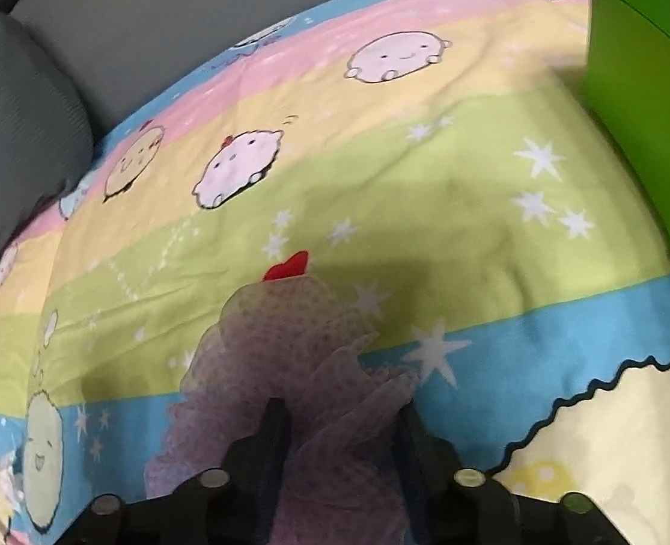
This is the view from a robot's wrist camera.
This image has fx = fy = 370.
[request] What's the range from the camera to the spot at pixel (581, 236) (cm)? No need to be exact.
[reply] Estimated at 12 centimeters.
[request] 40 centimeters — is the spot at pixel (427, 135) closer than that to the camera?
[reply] Yep.
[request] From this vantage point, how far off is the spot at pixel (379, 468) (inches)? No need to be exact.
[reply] Roughly 4 inches from the viewpoint.
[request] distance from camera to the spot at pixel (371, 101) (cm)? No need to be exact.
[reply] Estimated at 22 centimeters.
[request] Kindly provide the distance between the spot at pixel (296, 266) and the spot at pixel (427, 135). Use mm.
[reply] approx 94 millimeters
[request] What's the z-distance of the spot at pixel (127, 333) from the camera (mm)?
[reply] The depth is 206 millimeters.
